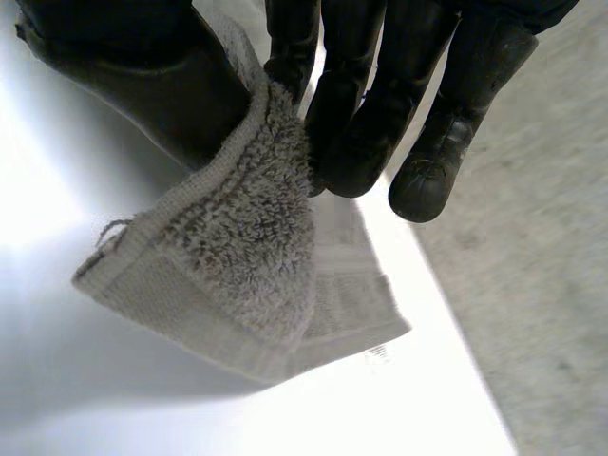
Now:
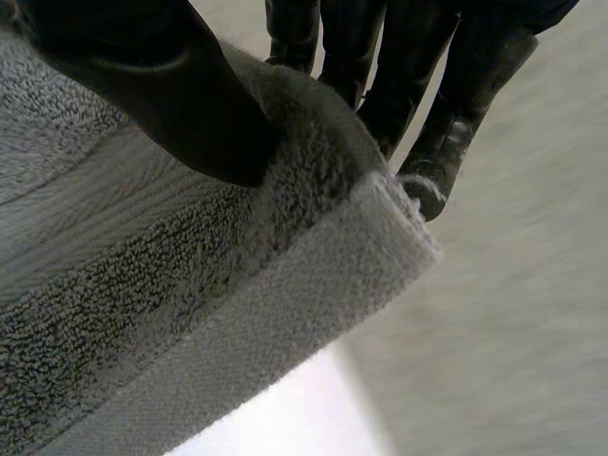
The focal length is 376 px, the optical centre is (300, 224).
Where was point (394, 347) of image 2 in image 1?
[570, 376]
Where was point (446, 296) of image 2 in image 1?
out of view
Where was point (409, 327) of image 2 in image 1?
[595, 353]
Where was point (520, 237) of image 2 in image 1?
out of view
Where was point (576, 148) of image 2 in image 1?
out of view
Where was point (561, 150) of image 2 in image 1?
out of view
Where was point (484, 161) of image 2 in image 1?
out of view
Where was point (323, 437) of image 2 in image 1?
out of view
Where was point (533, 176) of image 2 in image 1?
out of view
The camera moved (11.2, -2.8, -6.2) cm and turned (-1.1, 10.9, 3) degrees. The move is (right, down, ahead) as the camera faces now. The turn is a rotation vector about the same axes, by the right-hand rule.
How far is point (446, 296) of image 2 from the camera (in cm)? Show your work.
Match in image 1: out of view, so can't triangulate
Depth ≈ 57.3 cm
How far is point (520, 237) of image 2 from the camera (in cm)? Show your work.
Match in image 1: out of view, so can't triangulate
Depth ≈ 52.7 cm
